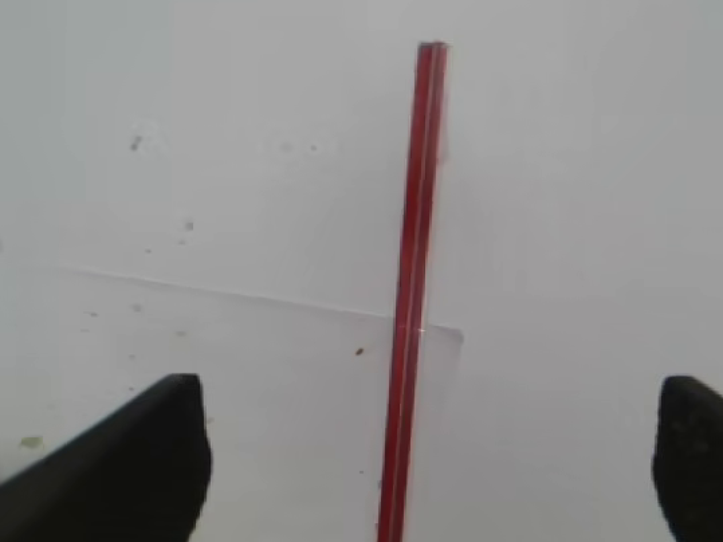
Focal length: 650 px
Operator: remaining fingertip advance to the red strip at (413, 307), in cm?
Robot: 12.9 cm.
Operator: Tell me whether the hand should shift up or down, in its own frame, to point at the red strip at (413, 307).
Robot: Down.
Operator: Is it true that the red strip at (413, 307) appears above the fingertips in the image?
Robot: Yes.
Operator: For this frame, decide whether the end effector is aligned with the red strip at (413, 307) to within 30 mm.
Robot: No
